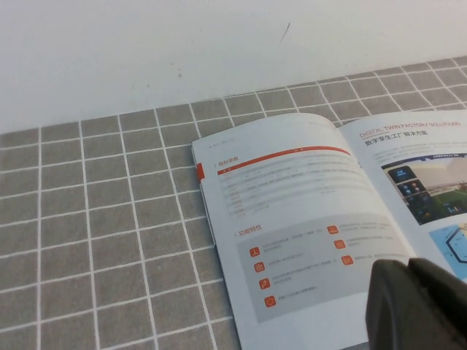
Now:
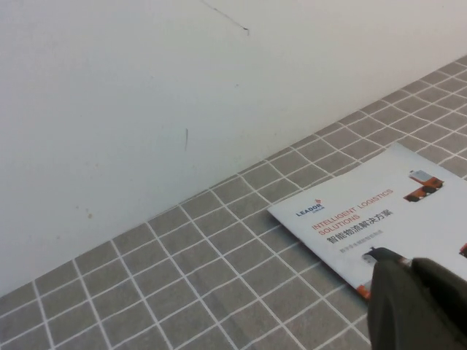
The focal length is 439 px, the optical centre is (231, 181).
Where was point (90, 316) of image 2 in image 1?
[162, 161]
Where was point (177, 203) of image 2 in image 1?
[254, 90]
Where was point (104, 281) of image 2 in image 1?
[178, 137]
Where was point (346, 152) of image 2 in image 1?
[425, 95]
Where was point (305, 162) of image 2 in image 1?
[383, 92]
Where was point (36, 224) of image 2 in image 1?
[135, 68]
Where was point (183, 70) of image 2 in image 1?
out of view
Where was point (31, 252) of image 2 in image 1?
[123, 91]
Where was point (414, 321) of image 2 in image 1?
on the gripper
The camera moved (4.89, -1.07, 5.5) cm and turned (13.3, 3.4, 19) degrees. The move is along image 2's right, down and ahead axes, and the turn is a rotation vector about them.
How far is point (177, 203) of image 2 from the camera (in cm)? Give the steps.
In image 1: (254, 90)
Lens distortion: small
Without the rotation = (254, 90) rotated by (-13.3, -3.4, -19) degrees = (214, 193)
Disparity in x = 214 - 177 = 37 px
Pixels from centre = 214 - 231 = -17 px
Depth = (focal length · move right - pixels from centre · move ahead) / disparity = (439 · 4.89 - (-17) · 5.5) / 37 = (2146.71 - (-93.5)) / 37 = 2240.21 / 37 = 60.5 cm
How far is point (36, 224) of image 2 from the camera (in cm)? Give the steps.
In image 1: (135, 68)
Lens distortion: small
Without the rotation = (135, 68) rotated by (-13.3, -3.4, -19) degrees = (95, 211)
Disparity in x = 95 - 36 = 59 px
Pixels from centre = 95 - 231 = -136 px
Depth = (focal length · move right - pixels from centre · move ahead) / disparity = (439 · 4.89 - (-136) · 5.5) / 59 = (2146.71 - (-748)) / 59 = 2894.71 / 59 = 49.1 cm
